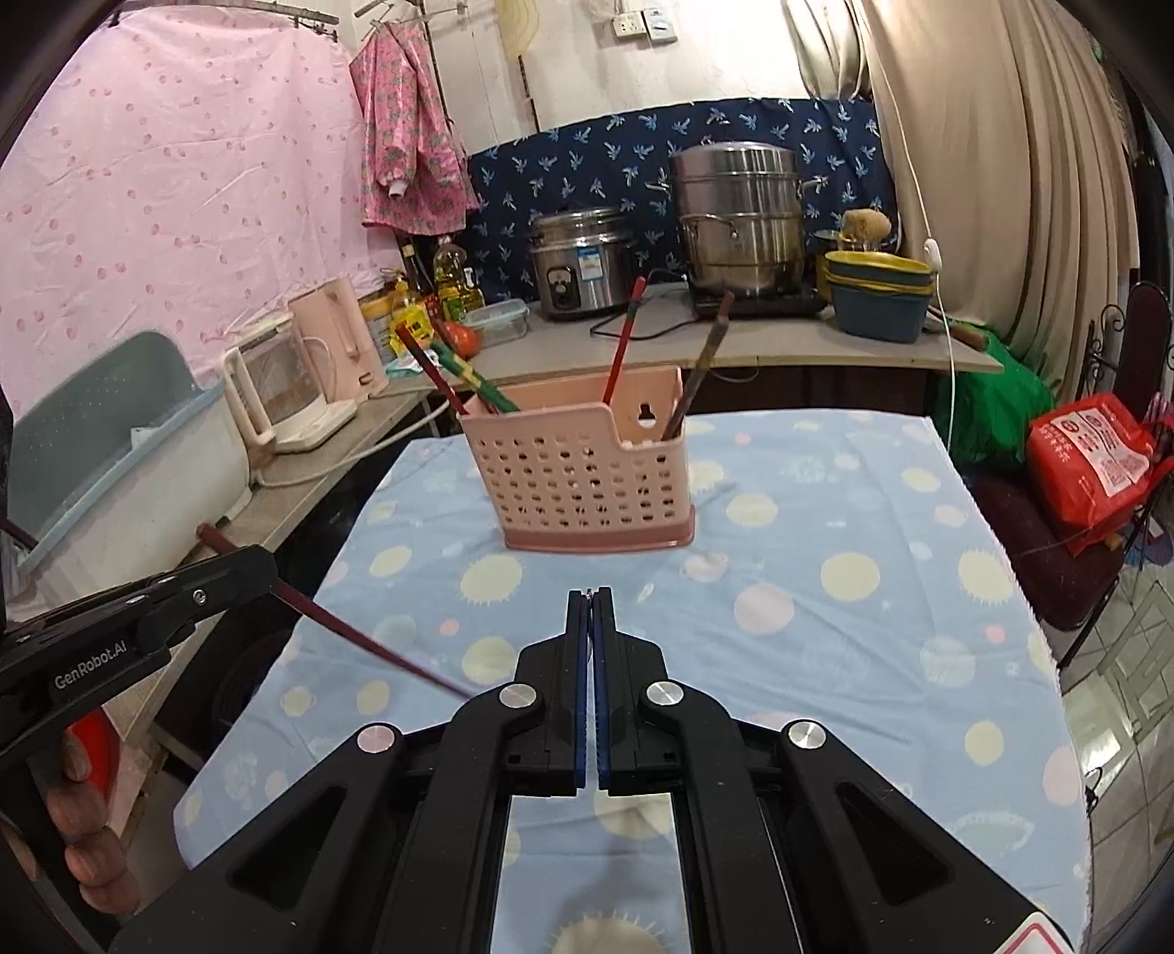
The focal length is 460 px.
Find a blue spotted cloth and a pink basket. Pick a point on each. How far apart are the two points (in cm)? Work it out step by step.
Blue spotted cloth: at (845, 588), depth ≈ 31.6 cm
Pink basket: at (577, 475), depth ≈ 37.5 cm
Offset in the image plane ≈ 23.2 cm
Depth offset = 37.5 - 31.6 = 5.9 cm
Straight-line distance = √(offset in the image plane² + depth offset²) = √(23.2² + 5.9²) = 23.9 cm
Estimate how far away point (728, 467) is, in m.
0.48
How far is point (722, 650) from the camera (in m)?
0.30
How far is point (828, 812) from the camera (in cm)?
4.5
